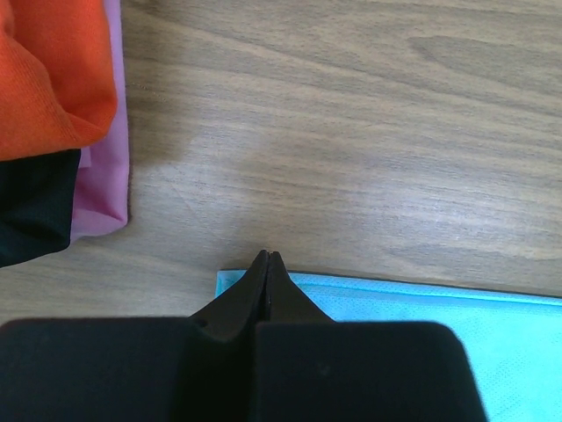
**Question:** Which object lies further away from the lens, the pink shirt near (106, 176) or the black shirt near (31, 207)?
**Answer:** pink shirt

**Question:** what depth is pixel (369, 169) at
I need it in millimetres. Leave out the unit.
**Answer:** 157

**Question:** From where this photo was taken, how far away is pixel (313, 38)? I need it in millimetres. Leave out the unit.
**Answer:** 151

